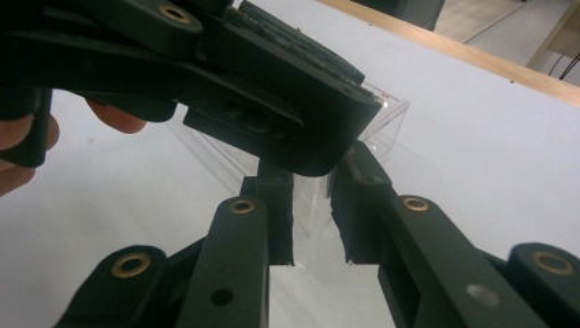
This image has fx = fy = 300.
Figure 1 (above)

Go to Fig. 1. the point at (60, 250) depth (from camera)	19 centimeters
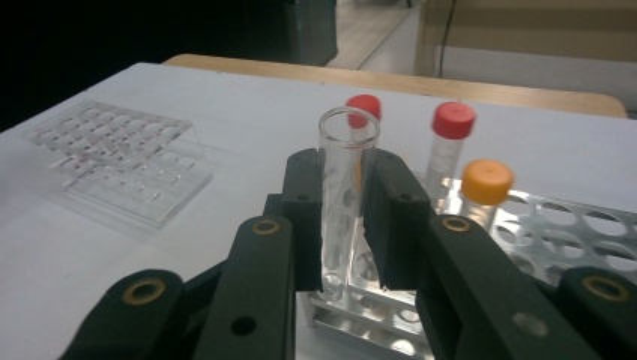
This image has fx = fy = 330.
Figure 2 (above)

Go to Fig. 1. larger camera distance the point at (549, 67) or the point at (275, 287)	the point at (549, 67)
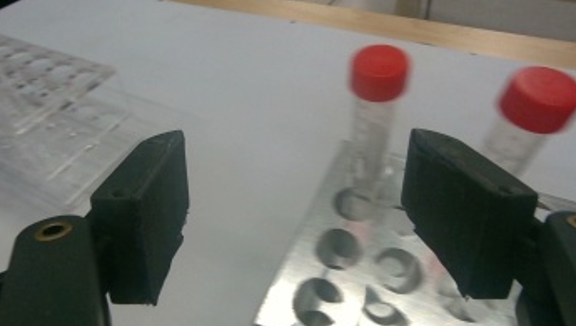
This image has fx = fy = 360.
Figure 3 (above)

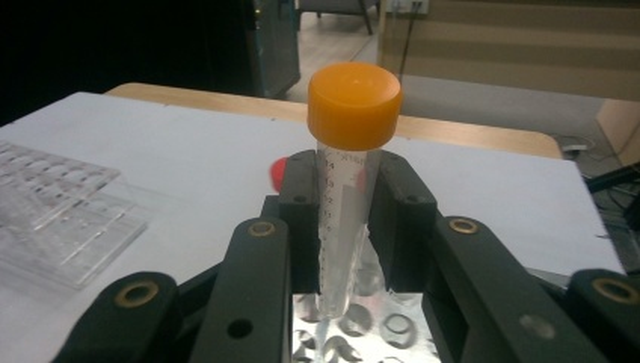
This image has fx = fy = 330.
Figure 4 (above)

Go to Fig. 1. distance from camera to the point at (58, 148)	24 centimeters
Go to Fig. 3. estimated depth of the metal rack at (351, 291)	13 centimeters
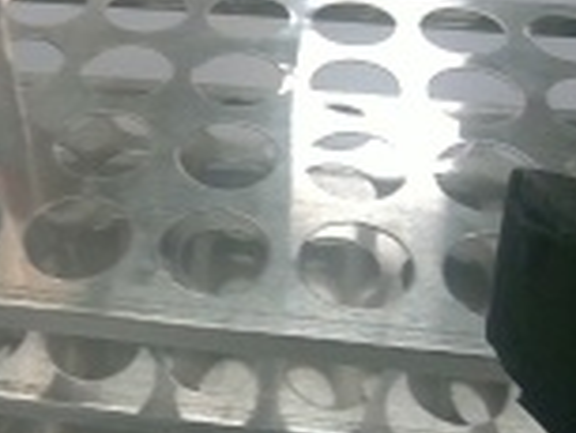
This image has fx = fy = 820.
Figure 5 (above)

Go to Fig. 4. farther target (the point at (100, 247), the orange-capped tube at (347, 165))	the point at (100, 247)
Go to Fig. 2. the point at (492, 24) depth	135 centimeters
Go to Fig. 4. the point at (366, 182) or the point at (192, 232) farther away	the point at (192, 232)
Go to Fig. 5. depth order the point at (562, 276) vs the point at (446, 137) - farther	the point at (446, 137)
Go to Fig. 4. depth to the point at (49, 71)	94 centimeters
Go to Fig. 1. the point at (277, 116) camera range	8 centimeters
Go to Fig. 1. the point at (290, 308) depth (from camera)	17 centimeters
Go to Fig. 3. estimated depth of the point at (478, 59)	37 centimeters
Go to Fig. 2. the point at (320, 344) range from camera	22 centimeters
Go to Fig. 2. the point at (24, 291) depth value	27 centimeters
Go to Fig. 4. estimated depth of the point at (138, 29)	118 centimeters
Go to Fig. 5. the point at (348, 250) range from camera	14 centimeters
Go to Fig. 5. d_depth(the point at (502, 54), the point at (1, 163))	4 centimeters
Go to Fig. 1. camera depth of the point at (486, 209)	22 centimeters
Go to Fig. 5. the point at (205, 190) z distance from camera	14 centimeters
